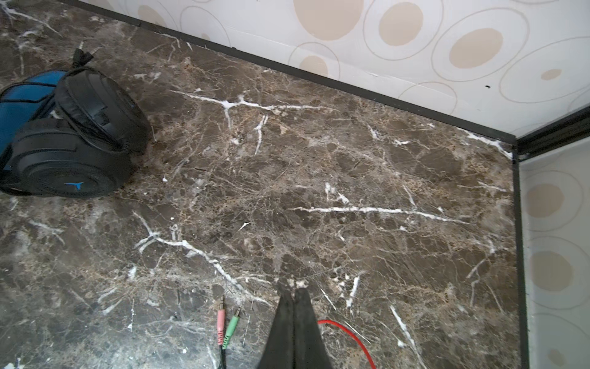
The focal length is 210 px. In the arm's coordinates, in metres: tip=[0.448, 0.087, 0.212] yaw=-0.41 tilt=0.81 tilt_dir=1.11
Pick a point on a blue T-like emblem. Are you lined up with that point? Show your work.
Blue T-like emblem: at (76, 184)
Where the gripper would land if lowered straight down: (284, 272)
Error right in the image: about -0.247 m
Error up in the image: about 0.095 m
Image right, in the arm's axes = (cos(yaw), sin(yaw)) = (cos(-0.41), sin(-0.41)) = (0.917, -0.399)
Image up, in the arm's axes = (-sin(yaw), cos(yaw)) = (0.399, 0.917)
Move = error right * image right + error up * image up = -0.247 * (0.917, -0.399) + 0.095 * (0.399, 0.917) = (-0.189, 0.186) m
New position = tip + move = (0.448, 0.087) + (-0.189, 0.186) = (0.259, 0.273) m
Distance to move = sqrt((-0.189)^2 + 0.186^2) = 0.265 m
Lined up (within 0.02 m)? 0.265 >= 0.02, so no
